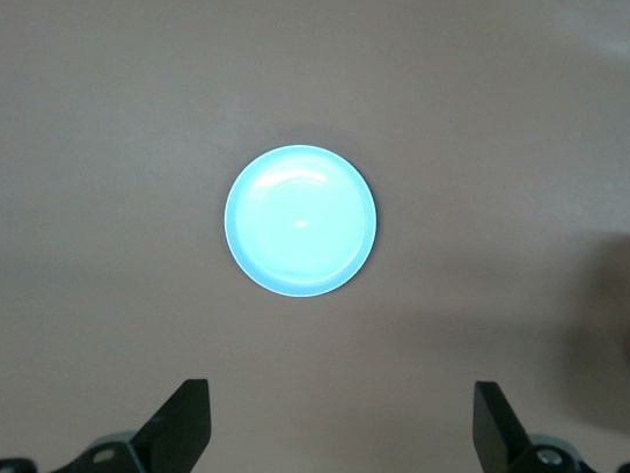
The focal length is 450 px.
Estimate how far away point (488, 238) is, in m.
0.570
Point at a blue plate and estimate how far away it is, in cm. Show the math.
Location: (300, 213)
Edges: (300, 145), (300, 296)
Apparent size = 296 - 145 = 151 px
Actual size ~ 18.5 cm
Depth = focal length * actual size / apparent size = 450 * 18.5 / 151 = 55.1 cm
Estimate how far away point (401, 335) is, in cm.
57.7
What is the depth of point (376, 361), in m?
0.579
